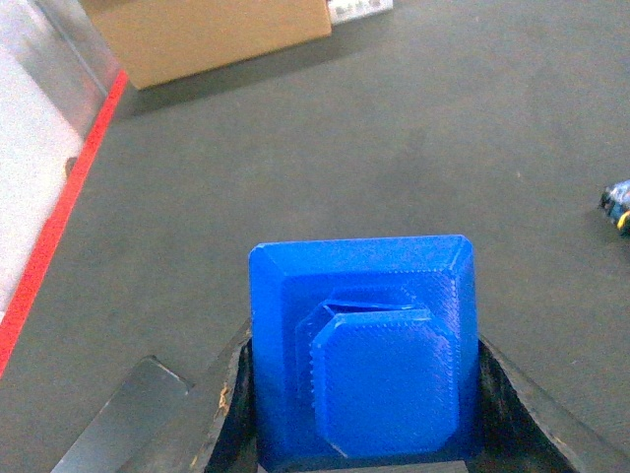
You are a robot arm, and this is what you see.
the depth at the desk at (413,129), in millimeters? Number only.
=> 593
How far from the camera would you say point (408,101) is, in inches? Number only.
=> 25.2
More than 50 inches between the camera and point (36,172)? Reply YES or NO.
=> NO
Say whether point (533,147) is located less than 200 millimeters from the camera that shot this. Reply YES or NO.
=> NO
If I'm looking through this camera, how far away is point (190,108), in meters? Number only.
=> 0.798
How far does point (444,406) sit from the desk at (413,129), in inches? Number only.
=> 22.3
